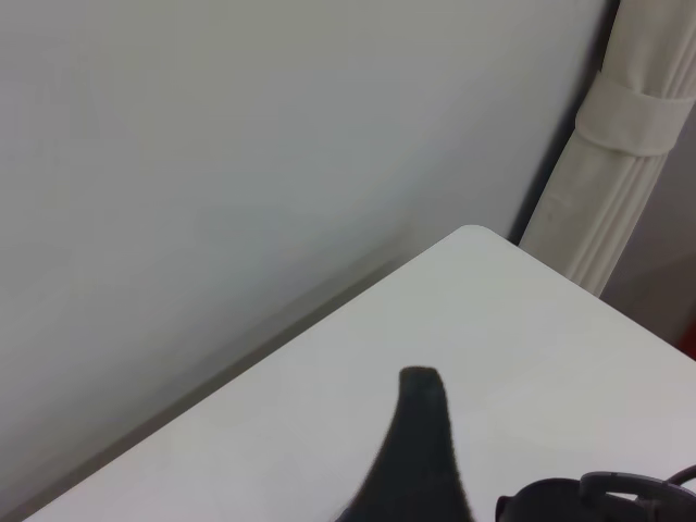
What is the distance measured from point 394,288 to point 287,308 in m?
0.13

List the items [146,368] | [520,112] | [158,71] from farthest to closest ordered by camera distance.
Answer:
[520,112] → [146,368] → [158,71]

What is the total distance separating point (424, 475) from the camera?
8.9cm

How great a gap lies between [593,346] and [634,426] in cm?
10.4

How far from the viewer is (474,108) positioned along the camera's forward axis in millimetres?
884

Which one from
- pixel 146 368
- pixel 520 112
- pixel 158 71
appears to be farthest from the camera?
pixel 520 112

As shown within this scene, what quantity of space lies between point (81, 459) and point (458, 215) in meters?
0.65

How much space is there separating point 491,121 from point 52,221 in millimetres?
655

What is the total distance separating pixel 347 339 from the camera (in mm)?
698

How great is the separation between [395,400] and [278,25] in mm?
357

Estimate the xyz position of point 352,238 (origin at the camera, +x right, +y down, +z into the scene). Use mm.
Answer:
(-3, -38, 822)

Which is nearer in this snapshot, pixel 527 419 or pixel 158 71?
pixel 158 71

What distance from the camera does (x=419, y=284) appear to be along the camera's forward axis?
77.7 centimetres

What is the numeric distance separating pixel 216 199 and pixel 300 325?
298 mm

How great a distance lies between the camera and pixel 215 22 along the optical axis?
478 millimetres

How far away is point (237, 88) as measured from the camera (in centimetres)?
53.0

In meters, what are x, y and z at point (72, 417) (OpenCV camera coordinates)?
(-0.251, 0.132, 0.598)

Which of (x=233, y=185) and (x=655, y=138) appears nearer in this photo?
(x=233, y=185)

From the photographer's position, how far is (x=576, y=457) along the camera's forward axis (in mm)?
634

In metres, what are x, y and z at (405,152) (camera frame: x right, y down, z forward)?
(0.060, -0.141, 0.806)

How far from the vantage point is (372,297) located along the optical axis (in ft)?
2.46

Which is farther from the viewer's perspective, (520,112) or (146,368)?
(520,112)

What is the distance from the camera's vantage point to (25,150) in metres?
0.42
